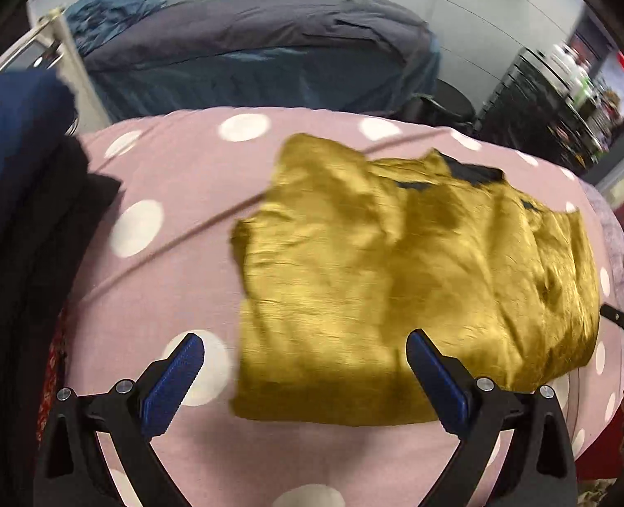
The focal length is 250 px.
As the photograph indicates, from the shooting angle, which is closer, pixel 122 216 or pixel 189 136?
pixel 122 216

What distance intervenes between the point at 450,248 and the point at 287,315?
14.4 cm

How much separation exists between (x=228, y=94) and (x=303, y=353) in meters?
0.959

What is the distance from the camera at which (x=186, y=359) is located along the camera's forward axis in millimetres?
89

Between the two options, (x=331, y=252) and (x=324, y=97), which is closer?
(x=331, y=252)

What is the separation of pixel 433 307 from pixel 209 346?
0.644 feet

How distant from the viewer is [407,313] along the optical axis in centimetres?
17.5

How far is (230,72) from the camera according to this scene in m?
0.681

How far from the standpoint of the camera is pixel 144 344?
19.8 centimetres

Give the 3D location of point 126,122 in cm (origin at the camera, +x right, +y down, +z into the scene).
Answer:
(-33.6, -24.4, 32.1)

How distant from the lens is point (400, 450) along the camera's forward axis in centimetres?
16.9

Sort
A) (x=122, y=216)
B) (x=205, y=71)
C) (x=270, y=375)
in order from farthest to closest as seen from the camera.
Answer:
1. (x=205, y=71)
2. (x=122, y=216)
3. (x=270, y=375)

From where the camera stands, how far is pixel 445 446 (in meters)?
0.172

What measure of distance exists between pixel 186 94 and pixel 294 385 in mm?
1102

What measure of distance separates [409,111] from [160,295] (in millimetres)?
1037

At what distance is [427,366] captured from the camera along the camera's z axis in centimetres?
8.8

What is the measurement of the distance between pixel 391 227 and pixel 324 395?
0.145 metres

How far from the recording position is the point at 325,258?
191 millimetres

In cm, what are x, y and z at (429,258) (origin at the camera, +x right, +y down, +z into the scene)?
(9.6, 0.4, 19.0)

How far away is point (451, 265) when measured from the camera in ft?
0.612

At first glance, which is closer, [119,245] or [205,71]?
[119,245]

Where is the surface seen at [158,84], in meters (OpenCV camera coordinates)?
(-0.638, -0.723, 0.737)

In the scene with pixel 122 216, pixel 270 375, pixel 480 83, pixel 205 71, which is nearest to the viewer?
pixel 270 375
